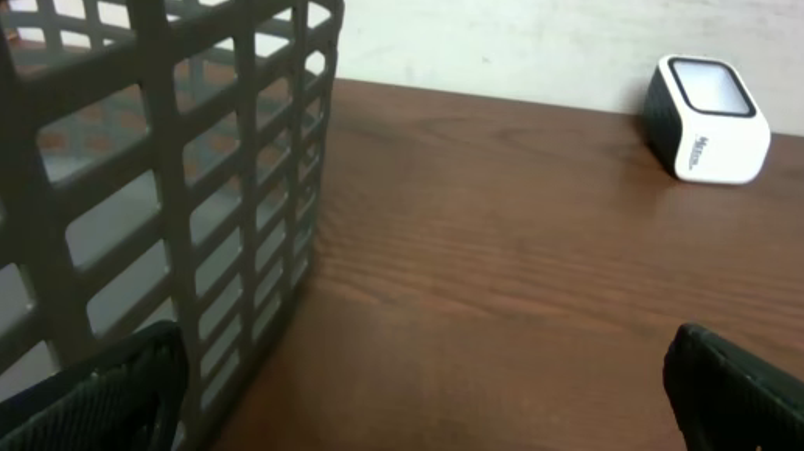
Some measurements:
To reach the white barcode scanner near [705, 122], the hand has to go right.
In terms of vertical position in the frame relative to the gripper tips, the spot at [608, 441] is further down.
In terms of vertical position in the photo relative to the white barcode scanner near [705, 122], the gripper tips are further down.
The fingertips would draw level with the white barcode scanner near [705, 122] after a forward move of 35.8 centimeters.
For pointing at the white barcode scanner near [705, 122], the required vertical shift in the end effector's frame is down.
